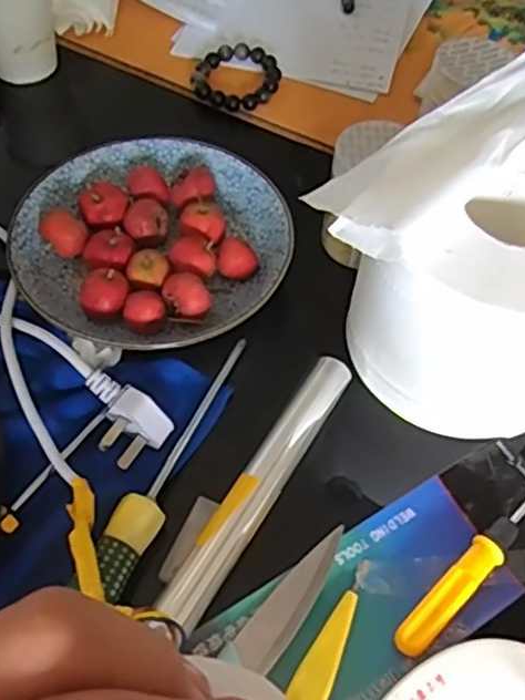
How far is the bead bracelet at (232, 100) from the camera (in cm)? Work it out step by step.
Edges: (190, 77), (282, 77)
Real size: about 7.6 cm
Size in the image = 282 - 190 = 92 px
Focal length: about 700 px
Distance from the camera = focal length * real size / size in the image = 700 * 7.6 / 92 = 57.8 cm
